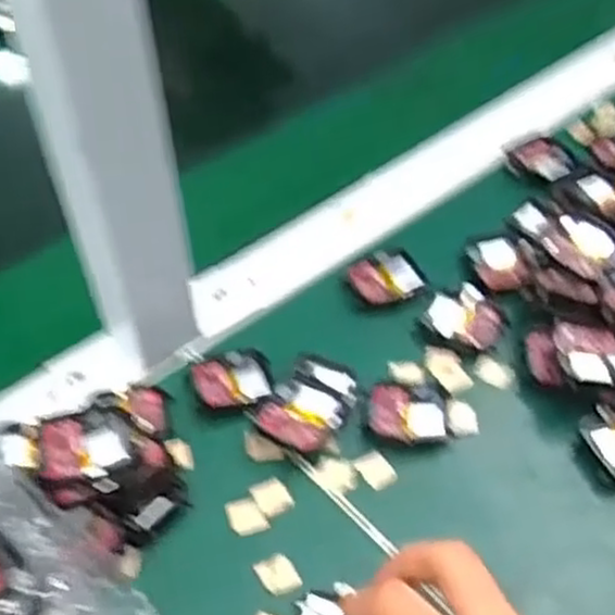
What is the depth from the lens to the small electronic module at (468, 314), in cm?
46.8
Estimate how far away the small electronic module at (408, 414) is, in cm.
43.3
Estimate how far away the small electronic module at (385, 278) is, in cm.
48.8
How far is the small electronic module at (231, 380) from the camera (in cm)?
44.4
